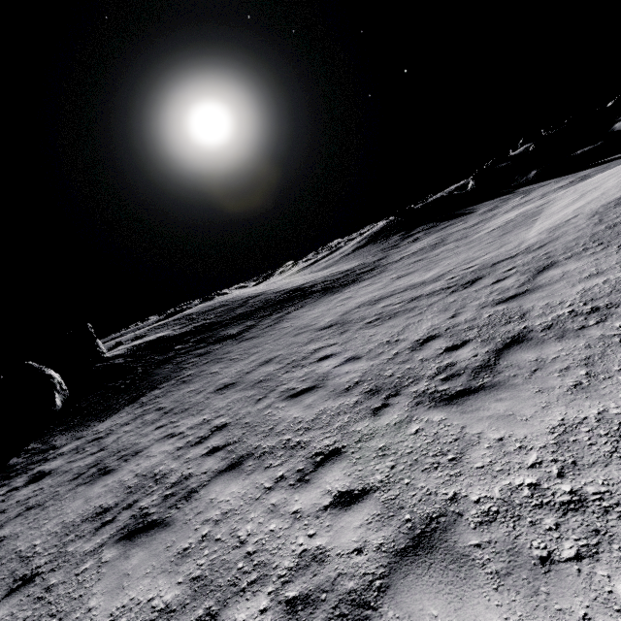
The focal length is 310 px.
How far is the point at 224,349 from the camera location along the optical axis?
1673 cm

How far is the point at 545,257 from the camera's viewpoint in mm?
9242

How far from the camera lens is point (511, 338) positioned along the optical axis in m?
5.90

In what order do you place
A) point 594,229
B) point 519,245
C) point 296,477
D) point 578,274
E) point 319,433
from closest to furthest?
point 296,477 → point 319,433 → point 578,274 → point 594,229 → point 519,245

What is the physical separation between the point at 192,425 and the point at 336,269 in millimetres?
21788

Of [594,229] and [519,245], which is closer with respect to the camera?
[594,229]

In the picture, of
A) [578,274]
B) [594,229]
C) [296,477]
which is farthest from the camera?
[594,229]

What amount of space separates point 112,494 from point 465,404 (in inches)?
310

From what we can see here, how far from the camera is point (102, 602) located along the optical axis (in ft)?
13.8

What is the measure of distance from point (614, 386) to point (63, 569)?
8789mm

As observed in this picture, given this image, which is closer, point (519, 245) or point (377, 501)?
point (377, 501)

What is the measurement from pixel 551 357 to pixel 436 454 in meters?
2.54

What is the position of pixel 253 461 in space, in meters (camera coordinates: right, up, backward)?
(-1.08, -2.88, -5.92)

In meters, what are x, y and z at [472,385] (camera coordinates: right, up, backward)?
(2.67, -1.24, -5.14)

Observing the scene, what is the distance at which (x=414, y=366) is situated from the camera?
6.72m

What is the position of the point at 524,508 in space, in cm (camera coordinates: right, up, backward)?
(199, -185, -289)

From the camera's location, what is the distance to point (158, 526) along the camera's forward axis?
5.27 metres

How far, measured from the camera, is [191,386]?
13.0 meters

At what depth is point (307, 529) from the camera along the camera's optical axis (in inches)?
151

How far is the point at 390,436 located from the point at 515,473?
184cm

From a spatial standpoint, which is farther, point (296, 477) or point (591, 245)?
point (591, 245)

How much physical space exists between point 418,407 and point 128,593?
16.0 ft

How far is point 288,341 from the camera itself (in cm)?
1343
